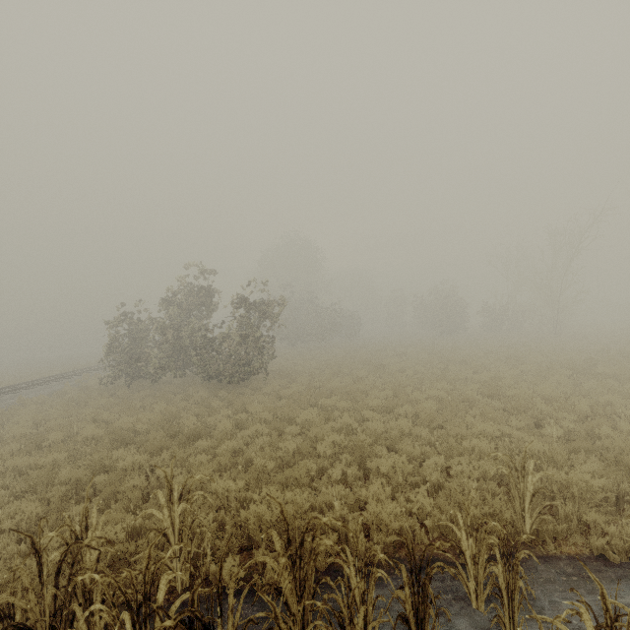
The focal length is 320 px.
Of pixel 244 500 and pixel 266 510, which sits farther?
pixel 244 500

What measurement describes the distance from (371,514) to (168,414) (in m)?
8.92

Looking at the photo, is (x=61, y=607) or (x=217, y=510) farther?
(x=217, y=510)

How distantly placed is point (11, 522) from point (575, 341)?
3133 centimetres

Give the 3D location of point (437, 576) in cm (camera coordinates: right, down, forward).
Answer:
(169, 360, 434)

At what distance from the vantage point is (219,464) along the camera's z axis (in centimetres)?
718

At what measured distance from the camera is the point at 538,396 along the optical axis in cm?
1102

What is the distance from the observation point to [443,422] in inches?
360

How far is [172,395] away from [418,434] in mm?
12079

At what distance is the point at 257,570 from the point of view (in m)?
4.65

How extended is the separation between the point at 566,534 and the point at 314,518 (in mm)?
4418

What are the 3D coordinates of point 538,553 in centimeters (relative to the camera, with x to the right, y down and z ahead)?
(325, 346, 457)

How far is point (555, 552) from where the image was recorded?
179 inches

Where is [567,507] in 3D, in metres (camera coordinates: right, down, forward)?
(3.98, 3.04, 4.97)

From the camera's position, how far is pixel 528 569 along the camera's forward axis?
435 centimetres

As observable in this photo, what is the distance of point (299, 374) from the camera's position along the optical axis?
62.2 feet

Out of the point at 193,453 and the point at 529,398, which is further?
the point at 529,398

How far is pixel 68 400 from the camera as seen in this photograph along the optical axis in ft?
51.9

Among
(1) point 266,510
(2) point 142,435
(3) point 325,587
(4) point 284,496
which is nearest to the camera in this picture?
(3) point 325,587

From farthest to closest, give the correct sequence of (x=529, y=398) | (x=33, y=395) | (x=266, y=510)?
(x=33, y=395) > (x=529, y=398) > (x=266, y=510)
